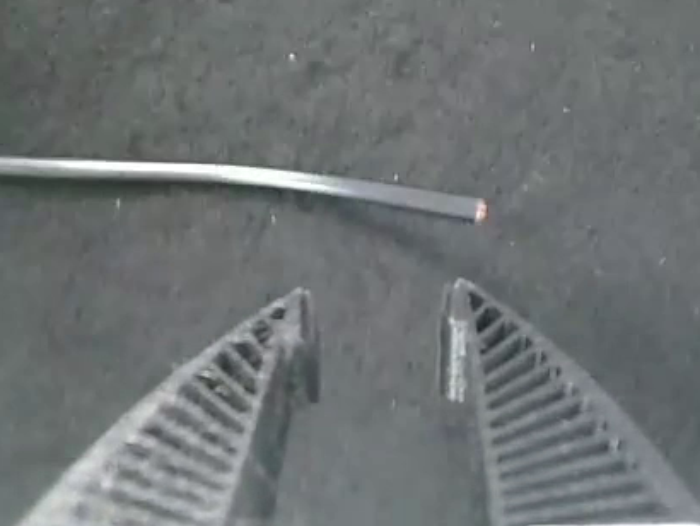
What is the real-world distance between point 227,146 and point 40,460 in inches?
3.18

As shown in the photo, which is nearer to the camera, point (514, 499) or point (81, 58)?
point (514, 499)

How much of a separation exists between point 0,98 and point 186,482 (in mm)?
135

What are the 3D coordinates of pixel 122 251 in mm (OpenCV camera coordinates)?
(-53, -3, 183)

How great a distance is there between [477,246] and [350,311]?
33 millimetres

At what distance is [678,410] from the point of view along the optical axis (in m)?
0.171

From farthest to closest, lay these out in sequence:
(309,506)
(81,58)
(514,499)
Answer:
(81,58)
(309,506)
(514,499)

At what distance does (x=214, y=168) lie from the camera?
0.184 meters

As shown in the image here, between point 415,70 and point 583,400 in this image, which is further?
point 415,70

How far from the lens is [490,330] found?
12.6cm

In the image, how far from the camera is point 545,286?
0.582ft

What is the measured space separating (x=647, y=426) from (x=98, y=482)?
0.405 ft

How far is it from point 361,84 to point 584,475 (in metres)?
0.120

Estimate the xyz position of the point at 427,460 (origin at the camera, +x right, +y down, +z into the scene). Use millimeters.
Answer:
(17, 43, 171)

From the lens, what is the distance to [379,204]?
182 millimetres

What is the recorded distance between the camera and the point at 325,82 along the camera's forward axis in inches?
7.42

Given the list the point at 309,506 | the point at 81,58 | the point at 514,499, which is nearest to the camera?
the point at 514,499

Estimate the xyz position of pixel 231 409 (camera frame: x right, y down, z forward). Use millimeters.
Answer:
(-16, 19, 105)

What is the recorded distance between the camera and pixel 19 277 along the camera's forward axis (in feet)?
0.600

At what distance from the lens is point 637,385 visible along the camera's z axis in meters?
0.173

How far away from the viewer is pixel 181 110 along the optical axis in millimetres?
188

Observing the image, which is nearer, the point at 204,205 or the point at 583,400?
the point at 583,400

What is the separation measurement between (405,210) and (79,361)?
0.266 ft
